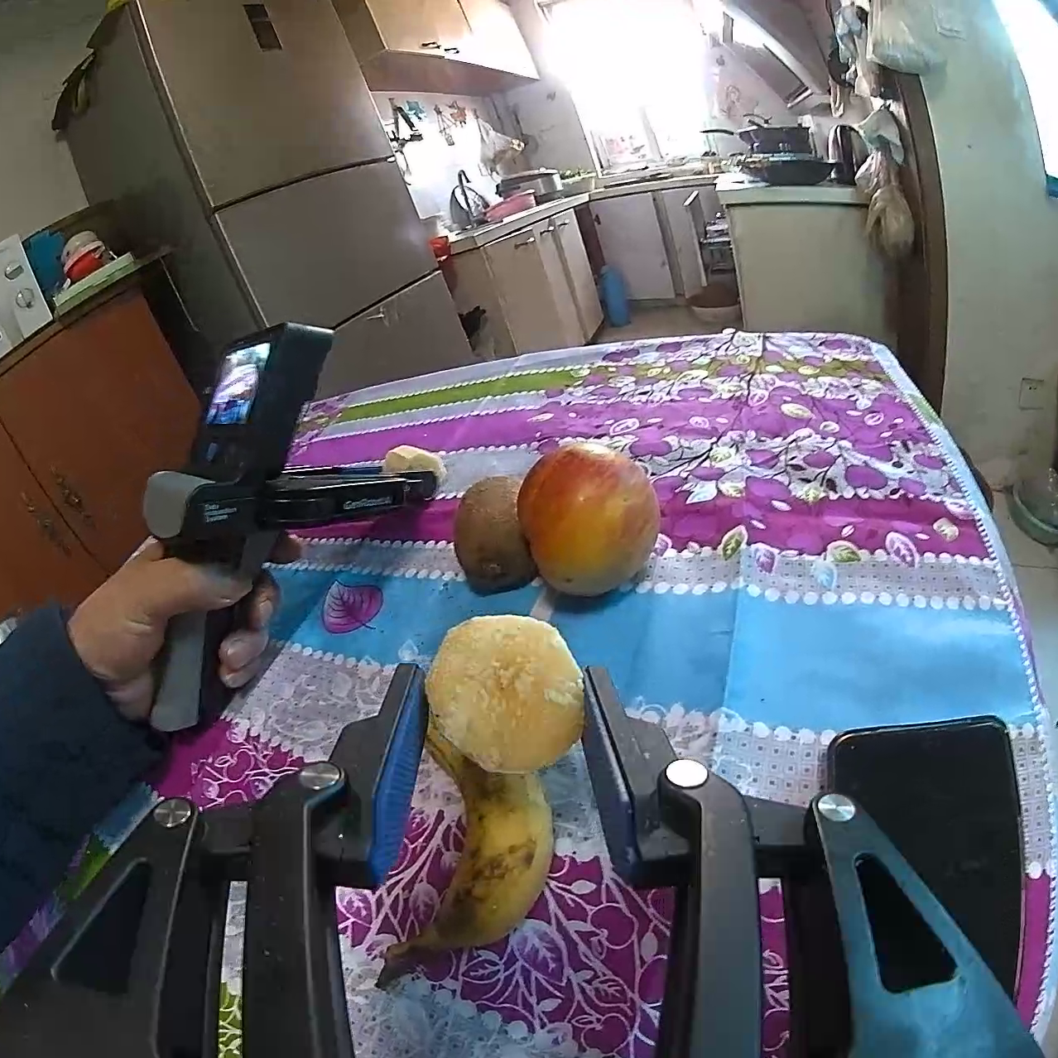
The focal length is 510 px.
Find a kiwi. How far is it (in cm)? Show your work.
Location: (492, 535)
Endpoints: (480, 480), (501, 591)
Apparent size = √((501 - 480)² + (591 - 480)²) = 113 px
True size ≈ 5.9 cm
Distance = focal length · true size / apparent size = 510 · 5.9 / 113 = 26.6 cm
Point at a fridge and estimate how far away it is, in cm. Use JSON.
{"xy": [281, 166], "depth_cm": 75.7}
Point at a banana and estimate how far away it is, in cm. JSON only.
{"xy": [497, 853], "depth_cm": 13.5}
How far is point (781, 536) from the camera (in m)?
0.222
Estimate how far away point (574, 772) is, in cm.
17.1
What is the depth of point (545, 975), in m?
0.116
